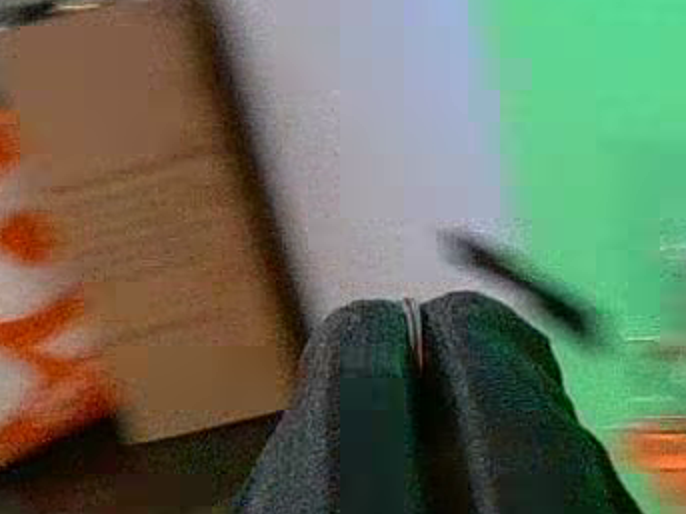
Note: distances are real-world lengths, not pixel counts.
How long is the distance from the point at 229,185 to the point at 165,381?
214mm

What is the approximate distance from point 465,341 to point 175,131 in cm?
74.2

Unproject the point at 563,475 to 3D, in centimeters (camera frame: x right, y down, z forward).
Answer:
(1.7, 1.7, 6.4)

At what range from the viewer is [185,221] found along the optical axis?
80.0cm

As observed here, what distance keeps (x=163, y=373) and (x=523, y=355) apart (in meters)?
0.787

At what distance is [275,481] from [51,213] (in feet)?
2.587

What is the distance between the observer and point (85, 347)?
0.860 metres

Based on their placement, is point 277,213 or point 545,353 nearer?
point 545,353

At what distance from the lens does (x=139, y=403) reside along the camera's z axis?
2.768ft

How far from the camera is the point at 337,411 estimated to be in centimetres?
6.9

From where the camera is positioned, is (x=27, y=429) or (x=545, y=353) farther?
(x=27, y=429)

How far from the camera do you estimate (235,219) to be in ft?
2.622

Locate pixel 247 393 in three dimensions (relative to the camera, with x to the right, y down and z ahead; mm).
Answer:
(-99, 139, 836)

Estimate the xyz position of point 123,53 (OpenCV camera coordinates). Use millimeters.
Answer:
(-212, -197, 779)

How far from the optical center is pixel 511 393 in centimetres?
7.2

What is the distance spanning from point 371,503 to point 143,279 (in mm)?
777

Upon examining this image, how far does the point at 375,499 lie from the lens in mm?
61

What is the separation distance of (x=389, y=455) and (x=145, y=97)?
0.765m

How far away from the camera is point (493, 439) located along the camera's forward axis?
67 millimetres

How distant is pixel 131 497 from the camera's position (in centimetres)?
80.2
